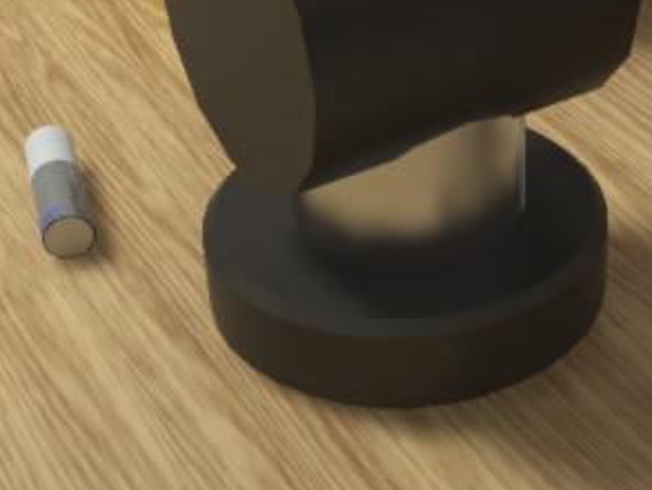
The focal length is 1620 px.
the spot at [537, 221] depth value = 20.8 inches
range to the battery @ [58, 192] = 23.3 inches
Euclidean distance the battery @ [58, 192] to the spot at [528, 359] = 7.4 inches
